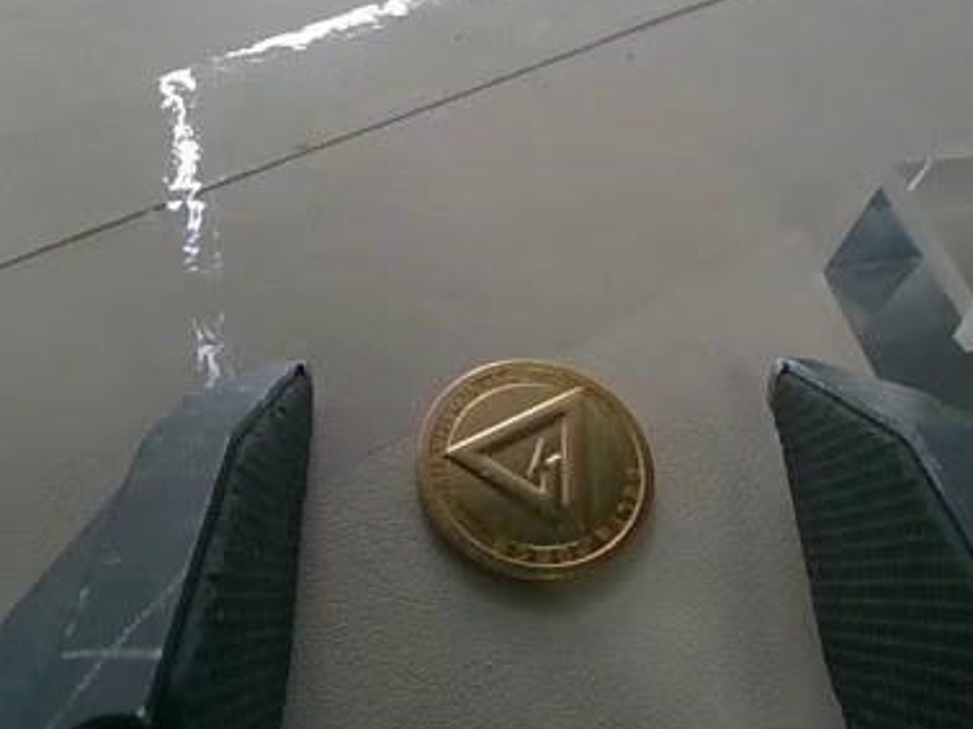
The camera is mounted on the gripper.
How much jaw opening does the gold coin at (534,457) require, in m?
Answer: 0.026
How far does the gold coin at (534,457) lie from the point of view of this shot, in m?
Answer: 0.102
